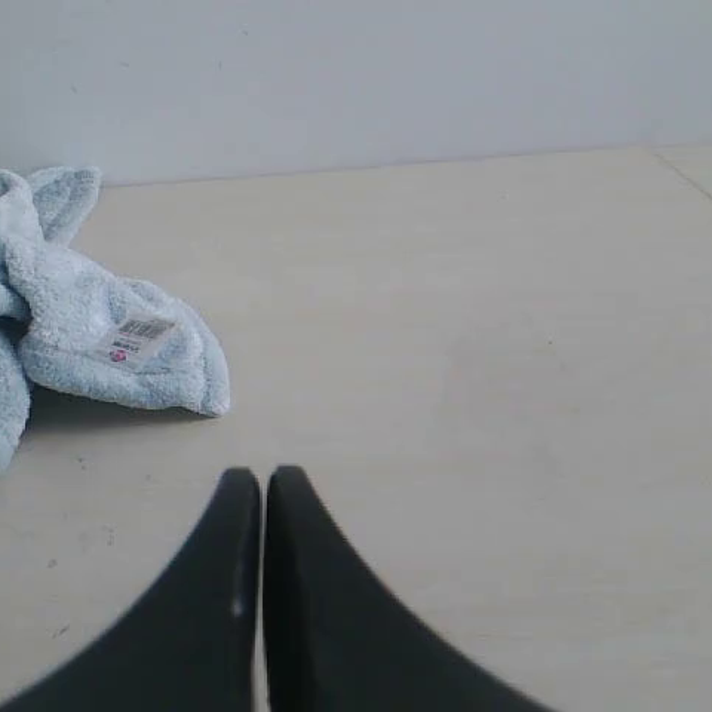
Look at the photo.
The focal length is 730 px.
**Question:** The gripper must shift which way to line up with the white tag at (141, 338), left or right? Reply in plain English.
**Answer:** Should be left.

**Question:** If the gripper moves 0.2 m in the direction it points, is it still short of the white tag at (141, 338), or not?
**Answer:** Yep

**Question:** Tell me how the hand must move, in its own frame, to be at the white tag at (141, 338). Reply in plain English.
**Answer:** Move the gripper 0.065 m to the left, 0.071 m down and 0.261 m forward.

